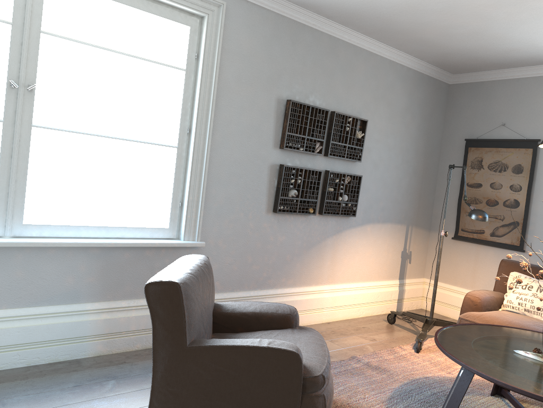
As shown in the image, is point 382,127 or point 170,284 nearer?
point 170,284

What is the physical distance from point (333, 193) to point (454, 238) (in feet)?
5.95

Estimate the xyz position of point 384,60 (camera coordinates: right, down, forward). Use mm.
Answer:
(1131, -1409, 4721)

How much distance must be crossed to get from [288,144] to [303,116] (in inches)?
11.3

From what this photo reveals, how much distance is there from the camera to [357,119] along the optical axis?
4465mm

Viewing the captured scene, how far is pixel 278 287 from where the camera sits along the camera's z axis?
4158 mm

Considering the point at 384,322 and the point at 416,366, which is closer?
the point at 416,366

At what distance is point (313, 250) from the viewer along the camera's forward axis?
14.4 ft

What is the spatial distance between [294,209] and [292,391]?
83.7 inches

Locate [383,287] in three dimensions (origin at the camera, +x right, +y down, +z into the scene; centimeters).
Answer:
(120, 93, 507)

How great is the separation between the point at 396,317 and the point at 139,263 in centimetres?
295

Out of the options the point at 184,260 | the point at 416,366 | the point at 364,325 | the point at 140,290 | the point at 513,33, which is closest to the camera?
the point at 184,260

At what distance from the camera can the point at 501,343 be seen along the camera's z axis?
281cm

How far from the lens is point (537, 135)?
472cm

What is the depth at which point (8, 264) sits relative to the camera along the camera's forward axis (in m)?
2.79

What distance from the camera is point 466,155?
5.23 meters

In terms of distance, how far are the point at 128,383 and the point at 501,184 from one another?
4.09 metres

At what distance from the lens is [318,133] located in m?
4.22

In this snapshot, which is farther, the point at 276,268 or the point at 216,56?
the point at 276,268

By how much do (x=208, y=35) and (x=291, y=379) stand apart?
96.9 inches

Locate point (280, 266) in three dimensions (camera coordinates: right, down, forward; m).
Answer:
(0.08, 0.58, 4.15)

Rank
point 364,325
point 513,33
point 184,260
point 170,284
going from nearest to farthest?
point 170,284
point 184,260
point 513,33
point 364,325

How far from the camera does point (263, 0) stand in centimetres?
369
